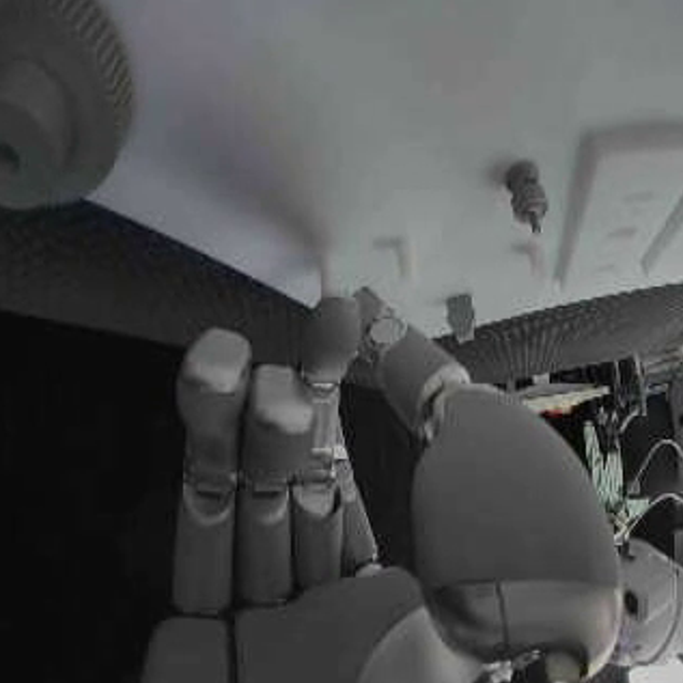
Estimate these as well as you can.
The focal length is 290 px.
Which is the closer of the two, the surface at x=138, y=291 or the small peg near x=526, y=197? small peg near x=526, y=197
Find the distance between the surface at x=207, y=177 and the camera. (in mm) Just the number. 93
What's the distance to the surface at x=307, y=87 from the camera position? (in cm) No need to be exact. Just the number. 7
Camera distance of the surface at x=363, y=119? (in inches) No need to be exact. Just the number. 3
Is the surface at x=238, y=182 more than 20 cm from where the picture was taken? No.
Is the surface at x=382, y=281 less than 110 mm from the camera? No.
